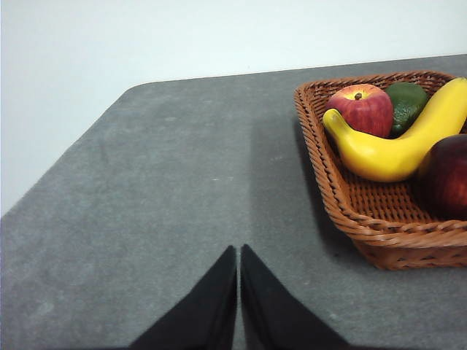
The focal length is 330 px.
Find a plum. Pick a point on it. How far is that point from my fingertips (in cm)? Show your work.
Where the fingertips would meet: pixel (241, 254), depth ≈ 12.3 cm
Plum: pixel (446, 176), depth ≈ 25.5 cm
Ahead = object depth - fingertip depth = 25.5 - 12.3 = 13.2 cm
Right of the fingertips ≈ 15.8 cm
Down from the fingertips ≈ -2.9 cm
Distance = √(ahead² + right² + down²) = √(13.2² + 15.8² + (-2.9)²) = 20.8 cm
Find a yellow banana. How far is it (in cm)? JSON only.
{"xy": [398, 142], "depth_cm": 30.0}
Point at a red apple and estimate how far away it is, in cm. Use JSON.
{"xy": [361, 109], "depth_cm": 32.5}
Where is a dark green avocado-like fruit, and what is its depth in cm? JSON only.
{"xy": [406, 104], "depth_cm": 36.2}
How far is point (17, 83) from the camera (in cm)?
70.5
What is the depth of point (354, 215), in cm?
21.0
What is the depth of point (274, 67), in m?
0.693
